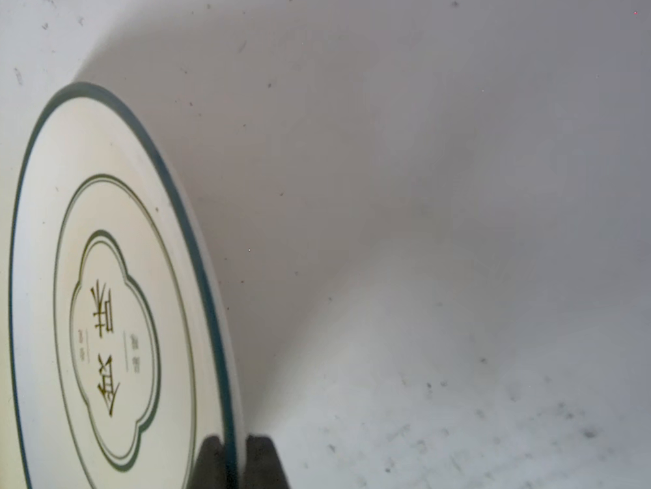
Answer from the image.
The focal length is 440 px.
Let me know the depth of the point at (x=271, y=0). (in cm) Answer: 13.3 centimetres
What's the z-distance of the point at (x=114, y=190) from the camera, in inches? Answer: 5.6 inches
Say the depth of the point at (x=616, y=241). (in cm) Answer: 11.2 centimetres
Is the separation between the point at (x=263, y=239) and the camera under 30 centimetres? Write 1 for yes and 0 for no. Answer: 1
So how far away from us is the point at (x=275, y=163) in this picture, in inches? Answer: 5.5 inches
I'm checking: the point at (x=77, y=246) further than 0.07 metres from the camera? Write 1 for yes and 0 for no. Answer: 1
